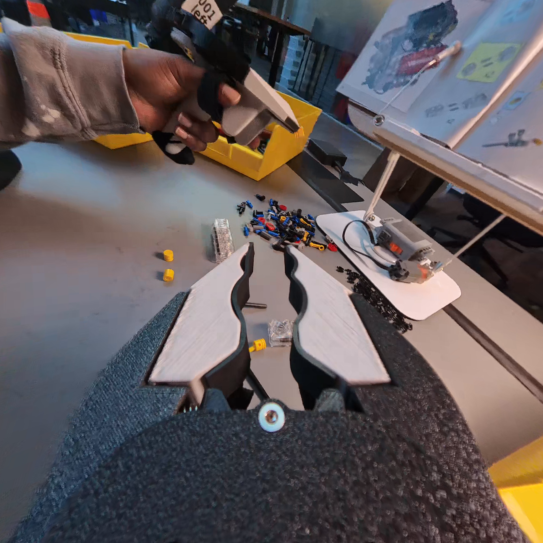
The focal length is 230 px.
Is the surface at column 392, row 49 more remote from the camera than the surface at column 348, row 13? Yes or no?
no
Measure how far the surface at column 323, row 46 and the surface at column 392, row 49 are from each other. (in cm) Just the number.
583
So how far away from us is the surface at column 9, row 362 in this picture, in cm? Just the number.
16
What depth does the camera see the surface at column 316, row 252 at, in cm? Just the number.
34
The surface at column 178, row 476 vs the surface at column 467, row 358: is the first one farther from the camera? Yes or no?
no
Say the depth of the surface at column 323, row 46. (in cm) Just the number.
438
